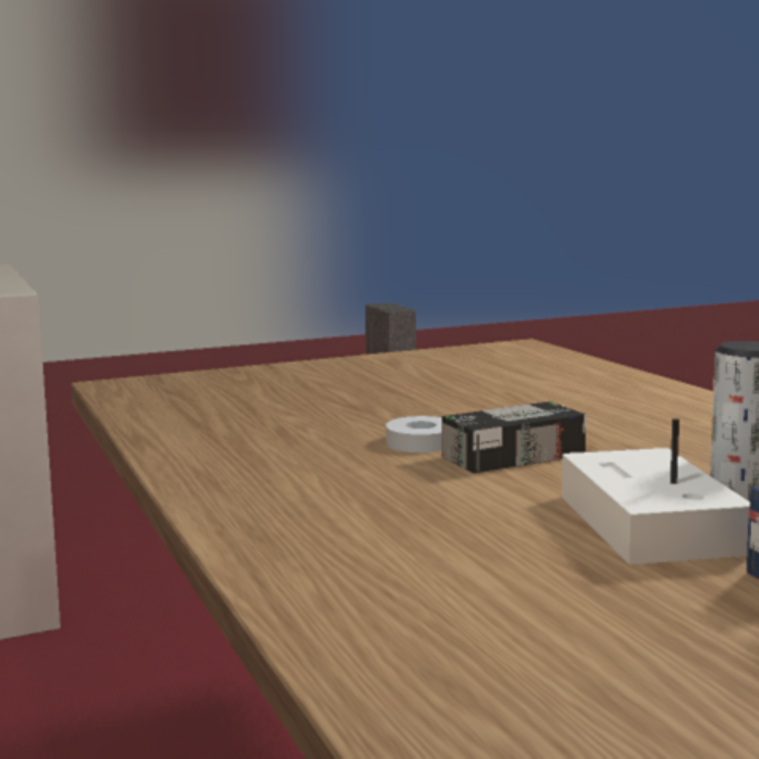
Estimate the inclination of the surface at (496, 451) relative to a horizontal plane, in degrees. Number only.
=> 90
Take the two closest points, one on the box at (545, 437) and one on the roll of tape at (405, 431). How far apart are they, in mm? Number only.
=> 20
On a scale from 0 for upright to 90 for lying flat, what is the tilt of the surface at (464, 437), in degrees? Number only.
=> 1
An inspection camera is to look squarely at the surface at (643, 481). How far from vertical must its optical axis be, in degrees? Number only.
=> 0
